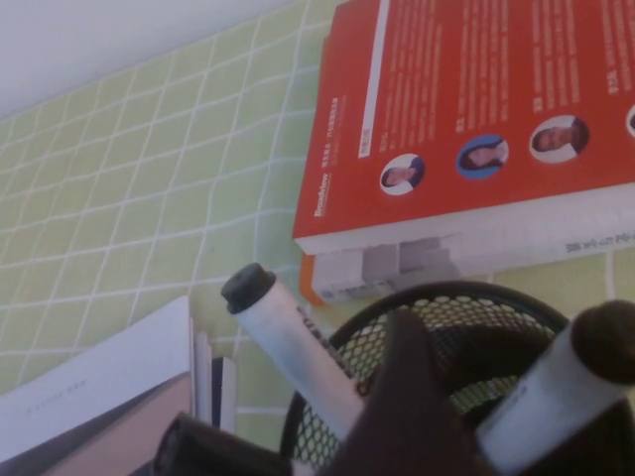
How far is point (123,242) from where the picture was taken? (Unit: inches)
The depth is 17.9 inches.
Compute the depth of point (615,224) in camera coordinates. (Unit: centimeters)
Looks like 24.3 centimeters.
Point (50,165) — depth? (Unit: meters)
The camera is 0.596 meters from point (50,165).
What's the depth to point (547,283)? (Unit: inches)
It's roughly 10.2 inches from the lens.
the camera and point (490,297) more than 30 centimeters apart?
No.
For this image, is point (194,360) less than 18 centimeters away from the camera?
No.
